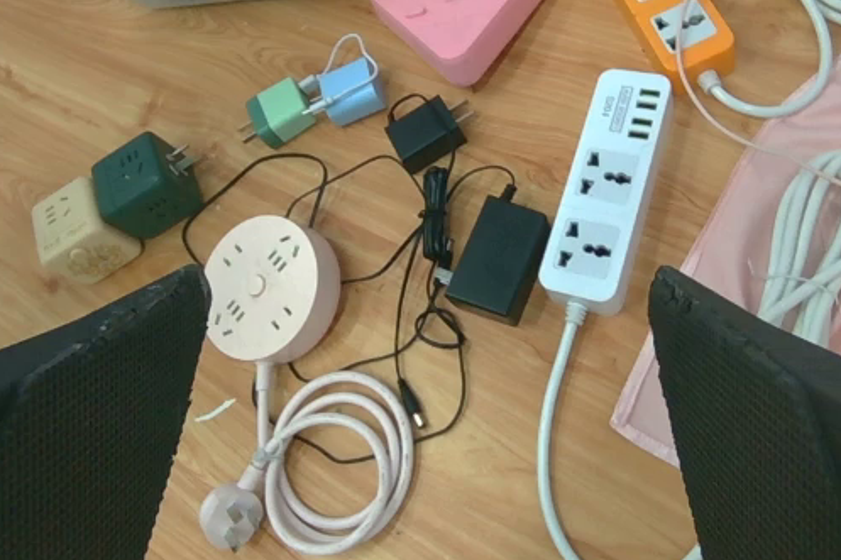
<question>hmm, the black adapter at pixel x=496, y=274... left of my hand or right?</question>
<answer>Right.</answer>
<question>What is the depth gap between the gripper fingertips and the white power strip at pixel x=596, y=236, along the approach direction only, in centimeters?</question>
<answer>18.3 centimeters.</answer>
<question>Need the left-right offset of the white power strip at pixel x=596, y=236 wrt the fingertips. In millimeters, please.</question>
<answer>Right: 90 millimeters.</answer>
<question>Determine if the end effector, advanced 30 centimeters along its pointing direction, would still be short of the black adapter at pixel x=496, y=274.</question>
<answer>Nope.</answer>
